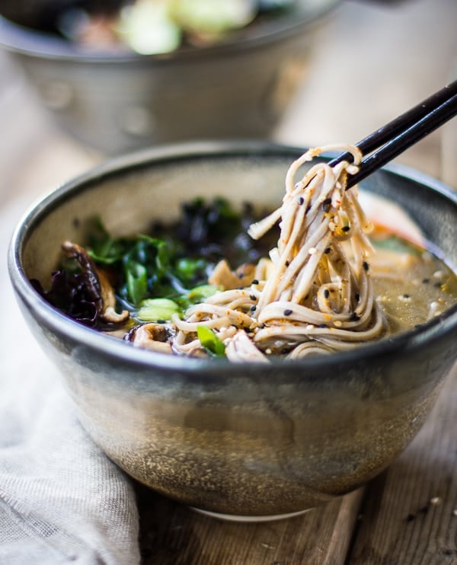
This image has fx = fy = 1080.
1. how much further is pixel (208, 179) than pixel (155, 445) from the cam
Answer in cm. Format: JSON
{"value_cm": 13.7}
2. how much further is pixel (25, 420) than pixel (246, 470) from the cam
Answer in cm. Format: JSON
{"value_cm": 8.8}
3. What depth would a depth sensor at the camera report for the bowl base @ (247, 518)? Answer in cm. Format: JSON
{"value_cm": 43.1}
4. How distant is the bowl base @ (247, 518) from pixel (155, 445)? Answer in cm. Format: JSON
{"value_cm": 6.3}
